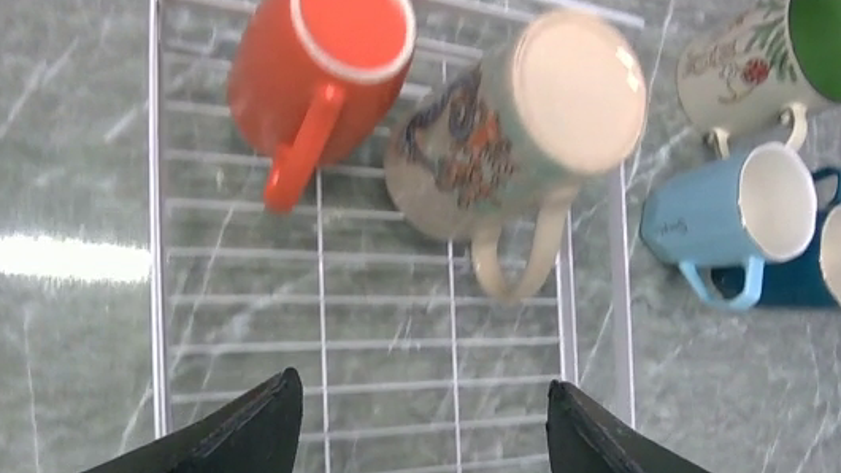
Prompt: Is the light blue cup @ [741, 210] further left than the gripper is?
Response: nope

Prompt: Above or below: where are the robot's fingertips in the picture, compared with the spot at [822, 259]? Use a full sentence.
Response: The robot's fingertips appear below the spot at [822, 259] in the picture.

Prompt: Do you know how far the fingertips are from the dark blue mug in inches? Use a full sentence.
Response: Distance from the claw tips to the dark blue mug is estimated at 17.6 inches.

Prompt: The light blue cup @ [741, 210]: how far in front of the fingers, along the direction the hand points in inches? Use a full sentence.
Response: The along-axis distance from the fingertips to the light blue cup @ [741, 210] works out to 9.6 inches.

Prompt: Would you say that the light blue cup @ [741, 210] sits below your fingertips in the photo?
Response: Nope.

